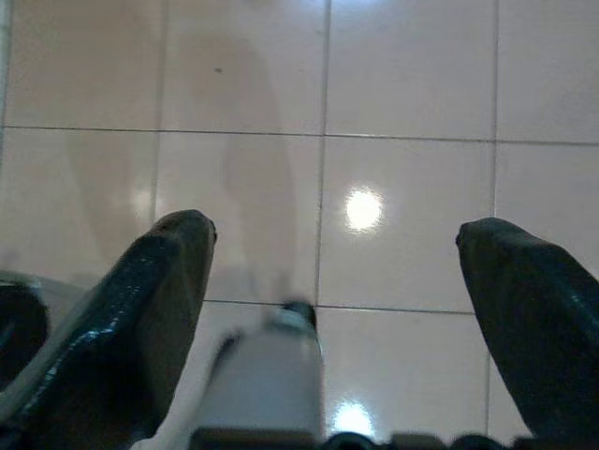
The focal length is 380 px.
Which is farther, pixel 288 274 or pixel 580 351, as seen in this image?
pixel 288 274

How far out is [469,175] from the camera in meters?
0.67

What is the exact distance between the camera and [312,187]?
670 millimetres

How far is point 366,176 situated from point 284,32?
29.7 centimetres

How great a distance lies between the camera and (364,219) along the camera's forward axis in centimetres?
66.7

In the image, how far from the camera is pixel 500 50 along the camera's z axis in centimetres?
68.2

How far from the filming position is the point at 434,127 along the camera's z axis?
675 mm

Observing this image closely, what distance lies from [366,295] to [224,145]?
360mm

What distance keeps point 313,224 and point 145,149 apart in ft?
1.06

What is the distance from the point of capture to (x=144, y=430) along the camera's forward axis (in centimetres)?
7.0

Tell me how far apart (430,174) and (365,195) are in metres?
0.12

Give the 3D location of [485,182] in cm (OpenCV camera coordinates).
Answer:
(32.6, -6.6, 67.0)

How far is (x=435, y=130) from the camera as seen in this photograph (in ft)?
2.21

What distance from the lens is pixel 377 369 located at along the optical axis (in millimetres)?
650

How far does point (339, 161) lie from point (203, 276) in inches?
23.56

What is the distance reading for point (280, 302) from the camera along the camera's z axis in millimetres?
657

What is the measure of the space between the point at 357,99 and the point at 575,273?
2.143 feet

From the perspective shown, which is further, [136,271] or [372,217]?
[372,217]

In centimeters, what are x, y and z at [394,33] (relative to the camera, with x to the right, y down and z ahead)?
(17.0, -33.3, 68.4)

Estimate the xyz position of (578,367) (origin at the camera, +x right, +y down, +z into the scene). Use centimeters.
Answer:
(4.8, 2.5, 6.5)

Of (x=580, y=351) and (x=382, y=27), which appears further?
(x=382, y=27)
